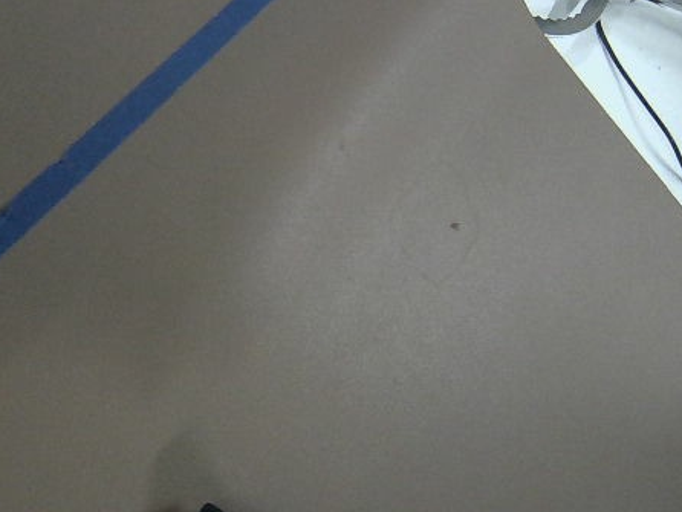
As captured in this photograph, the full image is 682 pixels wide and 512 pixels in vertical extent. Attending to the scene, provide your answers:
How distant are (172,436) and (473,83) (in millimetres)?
197

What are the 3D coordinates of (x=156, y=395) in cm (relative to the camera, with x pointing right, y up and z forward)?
(-5.8, -4.4, 22.1)

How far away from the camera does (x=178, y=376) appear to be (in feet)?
0.739

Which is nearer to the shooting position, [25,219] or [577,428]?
[25,219]

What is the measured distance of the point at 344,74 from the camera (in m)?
0.280

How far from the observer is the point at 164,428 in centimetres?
22.0

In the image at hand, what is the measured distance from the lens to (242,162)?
0.821ft

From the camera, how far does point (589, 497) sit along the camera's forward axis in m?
0.310

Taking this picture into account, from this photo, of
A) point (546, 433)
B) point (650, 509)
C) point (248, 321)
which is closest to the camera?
point (248, 321)

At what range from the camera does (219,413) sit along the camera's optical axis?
23.1cm

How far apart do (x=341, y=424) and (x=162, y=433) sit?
65 millimetres

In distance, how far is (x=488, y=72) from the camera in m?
0.322

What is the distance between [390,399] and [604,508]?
119 mm

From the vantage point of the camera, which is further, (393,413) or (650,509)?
(650,509)

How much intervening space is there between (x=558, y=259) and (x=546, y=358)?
4.6 centimetres

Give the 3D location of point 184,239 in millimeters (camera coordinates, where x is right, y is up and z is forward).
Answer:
(-52, 6, 234)

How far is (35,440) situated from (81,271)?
51 mm

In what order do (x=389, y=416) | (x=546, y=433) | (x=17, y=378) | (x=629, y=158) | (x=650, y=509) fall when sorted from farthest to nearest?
1. (x=629, y=158)
2. (x=650, y=509)
3. (x=546, y=433)
4. (x=389, y=416)
5. (x=17, y=378)

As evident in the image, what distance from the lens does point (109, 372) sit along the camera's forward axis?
0.703 ft

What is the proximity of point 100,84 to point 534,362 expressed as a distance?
0.672 ft

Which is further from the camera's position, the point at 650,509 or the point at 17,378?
the point at 650,509

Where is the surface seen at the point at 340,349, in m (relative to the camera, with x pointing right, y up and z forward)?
(0.000, -0.034, 0.258)

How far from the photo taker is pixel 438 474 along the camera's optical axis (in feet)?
0.890
